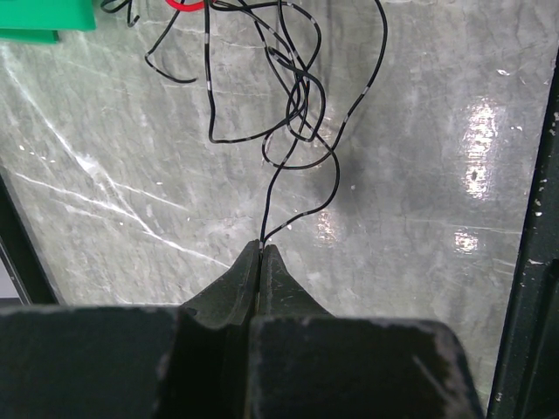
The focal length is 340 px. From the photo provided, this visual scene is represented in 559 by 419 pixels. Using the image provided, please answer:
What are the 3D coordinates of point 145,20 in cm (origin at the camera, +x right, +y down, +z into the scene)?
(-7.3, -10.5, 18.6)

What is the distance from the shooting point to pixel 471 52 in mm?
145

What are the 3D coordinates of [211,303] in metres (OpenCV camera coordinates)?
(-0.016, 0.022, 0.084)

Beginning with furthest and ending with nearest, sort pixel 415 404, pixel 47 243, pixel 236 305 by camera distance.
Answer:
pixel 47 243
pixel 236 305
pixel 415 404

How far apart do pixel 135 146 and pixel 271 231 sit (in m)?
0.102

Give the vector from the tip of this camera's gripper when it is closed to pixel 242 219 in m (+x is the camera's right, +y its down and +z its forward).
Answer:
(-0.016, -0.013, 0.061)

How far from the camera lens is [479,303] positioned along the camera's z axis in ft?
0.594

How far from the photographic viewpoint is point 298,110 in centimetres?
17.7

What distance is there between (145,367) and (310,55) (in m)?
0.164

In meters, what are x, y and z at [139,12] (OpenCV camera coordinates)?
(-0.076, -0.109, 0.185)

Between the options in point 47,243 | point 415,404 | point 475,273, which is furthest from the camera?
point 47,243

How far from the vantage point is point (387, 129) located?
0.166 meters

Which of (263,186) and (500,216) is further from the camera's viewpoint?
(263,186)

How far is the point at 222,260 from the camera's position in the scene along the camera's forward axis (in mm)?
226

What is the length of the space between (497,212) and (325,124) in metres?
0.094

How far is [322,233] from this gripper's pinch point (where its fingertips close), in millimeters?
57

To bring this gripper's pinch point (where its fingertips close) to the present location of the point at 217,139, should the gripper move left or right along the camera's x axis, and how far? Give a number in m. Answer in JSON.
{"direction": "left", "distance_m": 0.029}

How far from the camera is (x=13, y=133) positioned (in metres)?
0.247

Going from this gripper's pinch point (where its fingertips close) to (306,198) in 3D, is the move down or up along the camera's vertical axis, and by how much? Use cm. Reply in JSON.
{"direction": "up", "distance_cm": 2.5}

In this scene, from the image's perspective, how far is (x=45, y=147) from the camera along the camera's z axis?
0.242 meters

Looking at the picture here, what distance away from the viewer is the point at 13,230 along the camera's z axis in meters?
0.272

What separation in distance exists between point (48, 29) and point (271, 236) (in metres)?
0.154

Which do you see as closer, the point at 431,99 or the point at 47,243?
the point at 431,99

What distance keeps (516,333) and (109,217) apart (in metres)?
0.263

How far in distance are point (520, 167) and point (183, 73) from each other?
0.577ft

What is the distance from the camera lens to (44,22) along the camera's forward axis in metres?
0.157

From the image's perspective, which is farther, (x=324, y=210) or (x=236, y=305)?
(x=324, y=210)
